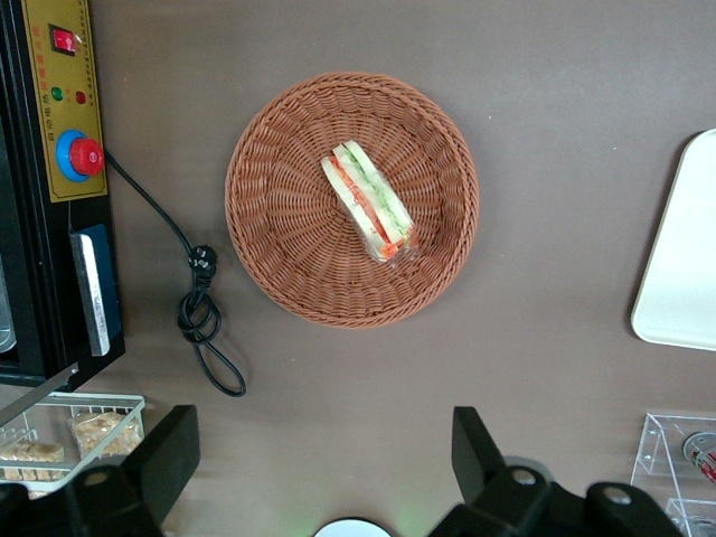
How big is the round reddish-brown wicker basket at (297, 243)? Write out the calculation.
Physical size ≈ 28.8 cm
Edge pixels: (352, 73), (352, 327)
Size in pixels = 327 − 73 = 254 px
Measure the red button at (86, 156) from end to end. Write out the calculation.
Physical size ≈ 4.2 cm
Edge pixels: (86, 138), (86, 175)
Size in pixels = 175 − 138 = 37 px
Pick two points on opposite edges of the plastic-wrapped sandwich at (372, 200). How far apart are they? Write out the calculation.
Physical size ≈ 5.0 cm
Edge pixels: (349, 213), (391, 190)
Size in pixels = √((391 − 349)² + (213 − 190)²) = 48 px
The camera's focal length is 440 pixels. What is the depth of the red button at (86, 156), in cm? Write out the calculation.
Depth = focal length × physical size ÷ size in pixels = 440 × 4.2 ÷ 37 = 49.9 cm
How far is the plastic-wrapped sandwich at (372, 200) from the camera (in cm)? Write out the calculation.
Depth = focal length × physical size ÷ size in pixels = 440 × 5.0 ÷ 48 = 45.8 cm
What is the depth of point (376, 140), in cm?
51.1
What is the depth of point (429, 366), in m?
0.605
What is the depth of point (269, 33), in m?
0.504
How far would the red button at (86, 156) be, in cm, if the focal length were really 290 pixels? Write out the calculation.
Depth = focal length × physical size ÷ size in pixels = 290 × 4.2 ÷ 37 = 32.9 cm
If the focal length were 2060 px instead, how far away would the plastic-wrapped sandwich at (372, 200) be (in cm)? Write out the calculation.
Depth = focal length × physical size ÷ size in pixels = 2060 × 5.0 ÷ 48 = 214.6 cm
